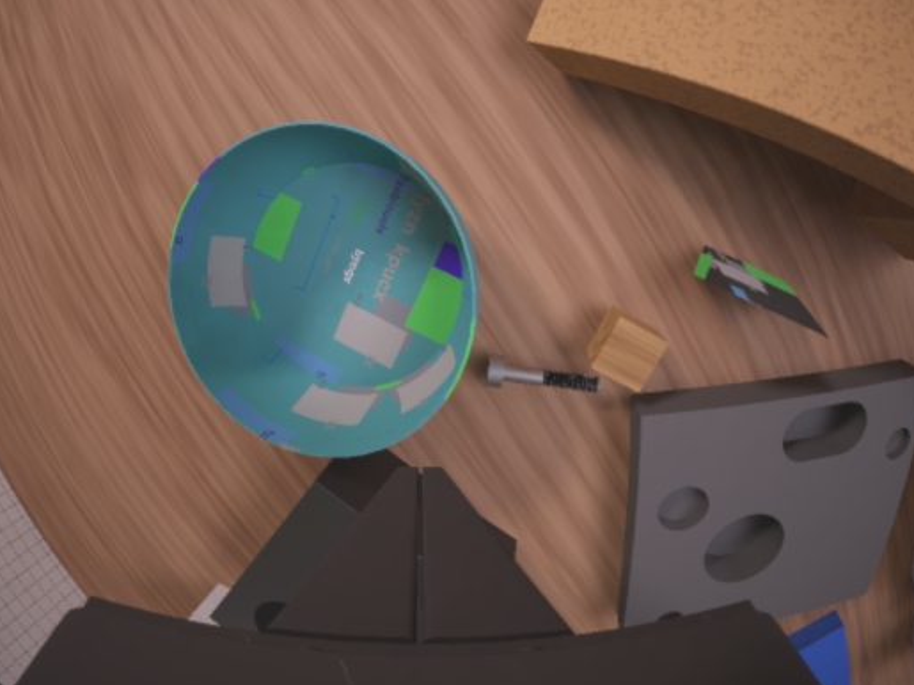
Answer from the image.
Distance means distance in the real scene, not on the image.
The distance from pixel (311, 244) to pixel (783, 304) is 20.6 cm.
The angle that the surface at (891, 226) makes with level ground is 90 degrees.
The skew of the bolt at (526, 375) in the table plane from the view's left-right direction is 6 degrees.
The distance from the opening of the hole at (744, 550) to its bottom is 2.4 cm.
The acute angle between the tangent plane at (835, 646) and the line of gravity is 90 degrees.
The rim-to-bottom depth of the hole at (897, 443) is 0.6 cm.
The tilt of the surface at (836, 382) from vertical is 1 degree.
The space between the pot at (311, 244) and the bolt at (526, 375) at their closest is 1.6 cm.
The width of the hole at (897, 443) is 1.8 cm.
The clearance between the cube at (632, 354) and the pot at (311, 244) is 5.1 cm.
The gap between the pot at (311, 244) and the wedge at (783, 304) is 9.2 cm.
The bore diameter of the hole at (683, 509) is 2.5 cm.
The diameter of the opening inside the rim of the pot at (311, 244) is 12.8 cm.
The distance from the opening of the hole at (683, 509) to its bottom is 0.9 cm.
